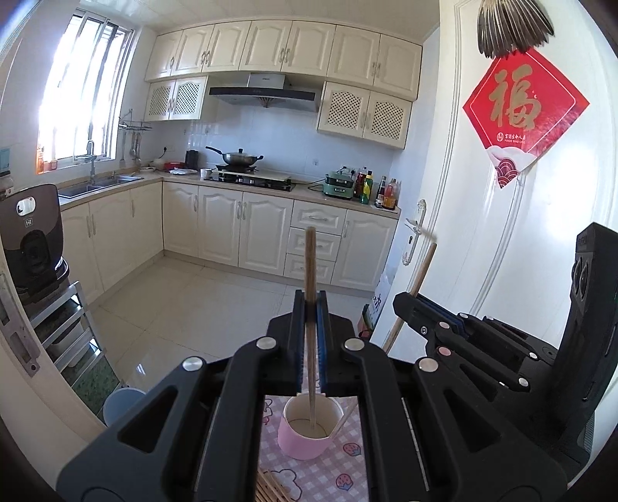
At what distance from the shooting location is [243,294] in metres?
1.765

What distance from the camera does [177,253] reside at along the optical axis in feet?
6.579

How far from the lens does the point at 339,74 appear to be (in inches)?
60.92

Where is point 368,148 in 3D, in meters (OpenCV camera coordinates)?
(0.536, -0.833, 2.083)

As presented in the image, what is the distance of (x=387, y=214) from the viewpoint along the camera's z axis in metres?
1.748

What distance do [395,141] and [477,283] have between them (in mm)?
1639

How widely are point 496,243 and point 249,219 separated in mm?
1690

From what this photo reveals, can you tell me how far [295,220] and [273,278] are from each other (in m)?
0.551

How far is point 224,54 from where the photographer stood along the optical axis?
150.2 cm

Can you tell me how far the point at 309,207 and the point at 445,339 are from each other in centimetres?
169.8

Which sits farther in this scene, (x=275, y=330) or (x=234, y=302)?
(x=234, y=302)

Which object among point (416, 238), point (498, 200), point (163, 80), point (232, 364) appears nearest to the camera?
point (232, 364)

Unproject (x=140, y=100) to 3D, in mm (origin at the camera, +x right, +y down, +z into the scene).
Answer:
(-1730, -1390, 1641)

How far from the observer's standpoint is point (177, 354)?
1.069 metres

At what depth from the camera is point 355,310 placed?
1.778 metres

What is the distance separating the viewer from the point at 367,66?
59.22 inches

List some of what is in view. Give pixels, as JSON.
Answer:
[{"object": "checked cloth", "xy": [340, 475]}, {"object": "wooden chopstick", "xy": [310, 263]}, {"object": "pink cup", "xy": [311, 433]}]

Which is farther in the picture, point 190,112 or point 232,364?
point 190,112
